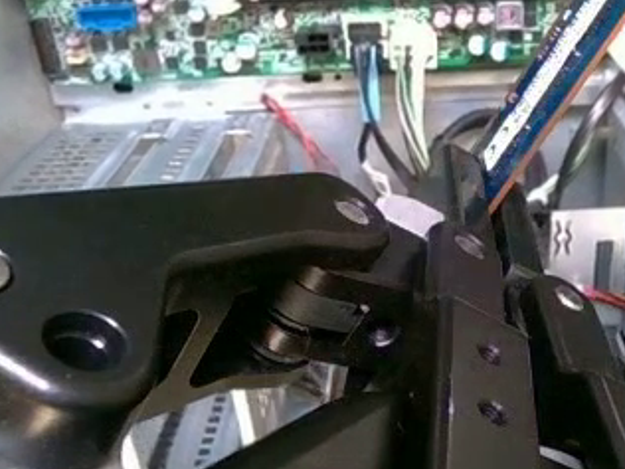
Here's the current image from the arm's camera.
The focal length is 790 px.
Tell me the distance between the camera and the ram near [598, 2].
5.4 inches.
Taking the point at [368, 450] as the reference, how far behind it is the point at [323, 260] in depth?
1.1 inches.
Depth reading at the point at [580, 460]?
3.6 inches.
